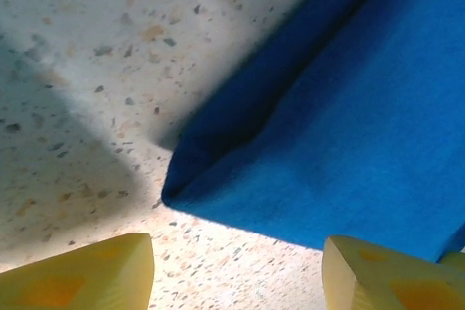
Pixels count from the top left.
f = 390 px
**The gripper needs to line up with the shirt at <392, 73>; what side-to-side move does that take?**
4.1 cm to the right.

**camera to the shirt at <392, 73> distance pls**
10.4 cm.

